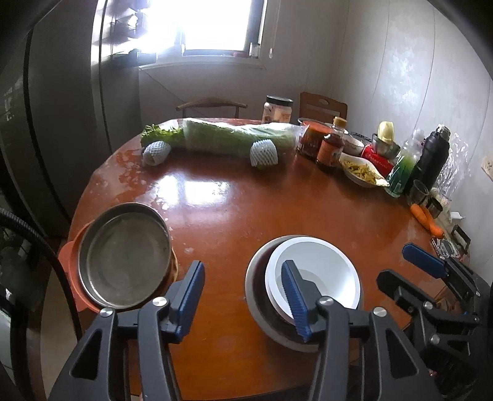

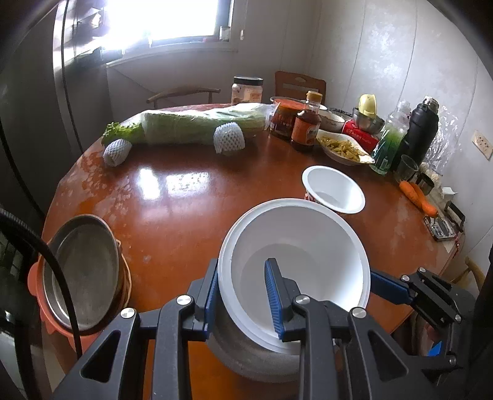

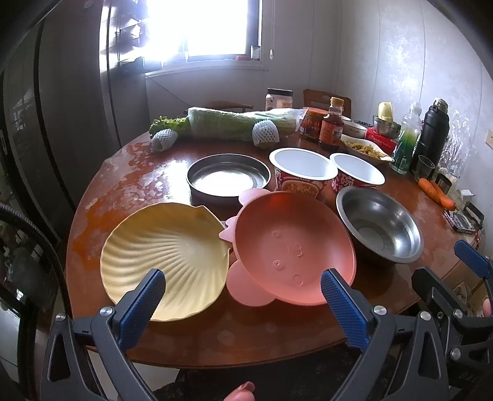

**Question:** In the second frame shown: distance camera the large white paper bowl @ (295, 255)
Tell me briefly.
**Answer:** 16.2 cm.

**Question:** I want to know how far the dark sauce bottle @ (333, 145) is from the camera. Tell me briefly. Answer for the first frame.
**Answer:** It's 42.2 cm away.

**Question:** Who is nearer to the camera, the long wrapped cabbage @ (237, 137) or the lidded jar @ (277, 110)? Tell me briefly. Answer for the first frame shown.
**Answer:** The long wrapped cabbage sits closer.

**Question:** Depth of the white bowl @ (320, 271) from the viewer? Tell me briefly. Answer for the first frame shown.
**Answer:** Approximately 21.9 cm.

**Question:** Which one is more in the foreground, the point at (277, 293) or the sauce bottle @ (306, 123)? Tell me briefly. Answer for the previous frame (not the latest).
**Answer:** The point at (277, 293) is closer to the camera.

